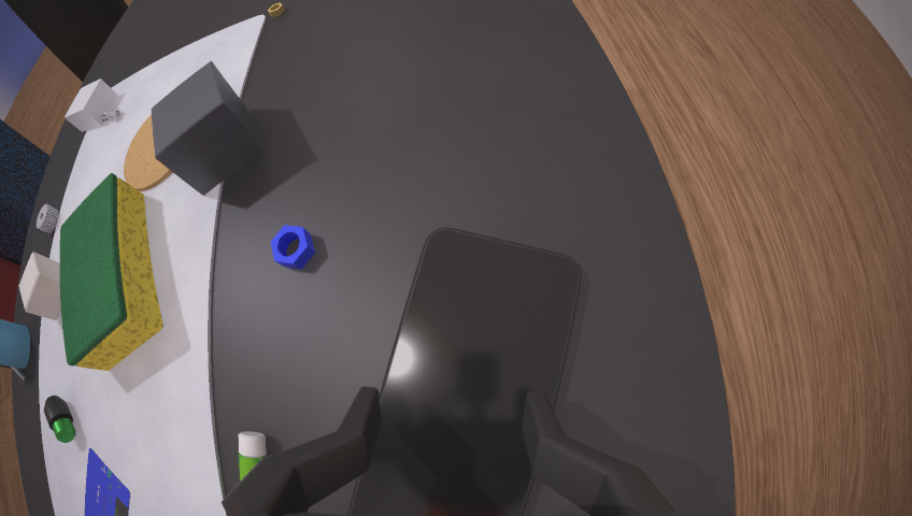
### Check whether the end effector's approach axis comes within 20 millimeters of the phone.
yes

### Lining up with the plug — what's the left/right and up/down move for the gripper? Use mm.
280 millimeters to the left, 57 millimeters down

### Before grasping the block at (x=43, y=287), what lateral and vertical alignment move is needed? Use mm.
315 millimeters to the left, 29 millimeters up

### Work out how far the gripper fingertips are from point (x=565, y=303). Use mm.
67 millimeters

